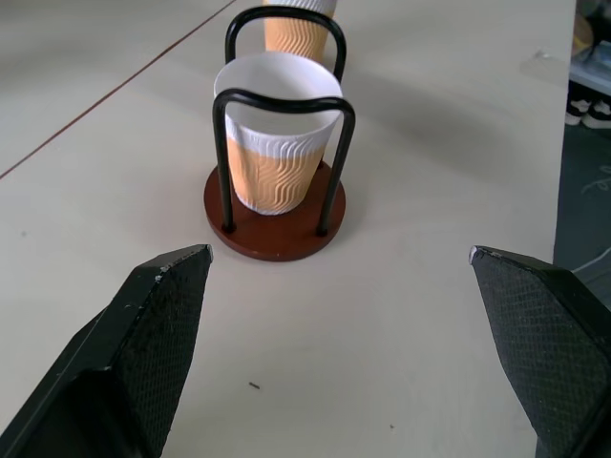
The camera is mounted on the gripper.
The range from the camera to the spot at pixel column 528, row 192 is 325 mm.
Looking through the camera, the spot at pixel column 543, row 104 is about 399 mm away.
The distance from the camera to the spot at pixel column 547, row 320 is 72 mm.
